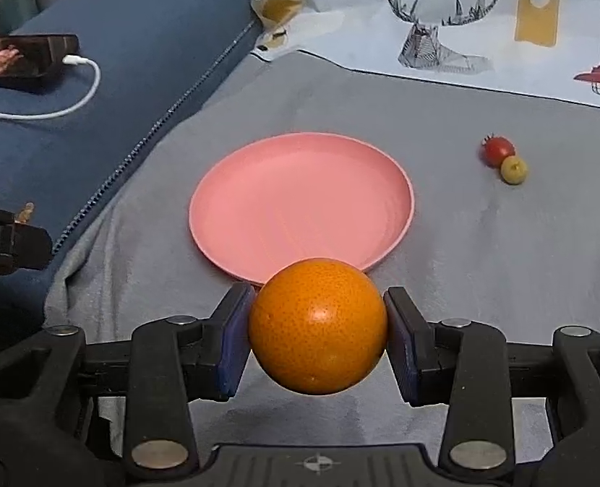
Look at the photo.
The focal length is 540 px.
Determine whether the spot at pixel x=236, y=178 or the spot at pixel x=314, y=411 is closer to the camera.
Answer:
spot at pixel x=314, y=411
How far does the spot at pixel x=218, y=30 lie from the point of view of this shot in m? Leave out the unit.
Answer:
0.655
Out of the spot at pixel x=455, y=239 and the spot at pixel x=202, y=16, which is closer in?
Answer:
spot at pixel x=455, y=239
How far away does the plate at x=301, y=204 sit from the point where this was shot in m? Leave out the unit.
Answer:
0.500
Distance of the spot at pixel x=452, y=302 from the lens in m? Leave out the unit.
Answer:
0.410
